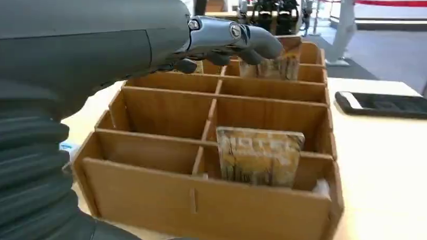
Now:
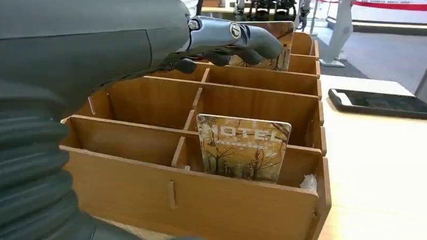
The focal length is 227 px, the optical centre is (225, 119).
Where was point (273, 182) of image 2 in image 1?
[287, 187]
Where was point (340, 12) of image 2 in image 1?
[343, 11]
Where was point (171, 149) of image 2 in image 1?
[190, 158]
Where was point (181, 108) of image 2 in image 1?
[197, 120]
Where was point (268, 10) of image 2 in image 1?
[271, 13]
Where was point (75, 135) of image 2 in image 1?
[98, 147]
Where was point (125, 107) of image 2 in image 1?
[143, 119]
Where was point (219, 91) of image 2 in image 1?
[232, 103]
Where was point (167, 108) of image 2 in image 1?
[183, 119]
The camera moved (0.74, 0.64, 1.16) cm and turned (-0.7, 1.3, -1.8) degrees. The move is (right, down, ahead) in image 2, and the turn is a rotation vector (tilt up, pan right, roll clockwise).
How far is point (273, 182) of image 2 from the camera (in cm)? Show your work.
Same point in image 1: (287, 187)
Lens distortion: small
Without the rotation = (287, 187) rotated by (0.7, -1.3, 1.8) degrees = (279, 185)
Shift in x = 279 − 273 = 6 px, too small to triangulate
Depth ≈ 16.3 cm
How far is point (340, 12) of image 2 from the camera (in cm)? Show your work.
Same point in image 1: (343, 11)
Lens distortion: small
Without the rotation = (343, 11) rotated by (0.7, -1.3, 1.8) degrees = (341, 13)
Shift in x = 341 − 340 = 1 px, too small to triangulate
Depth ≈ 241.5 cm
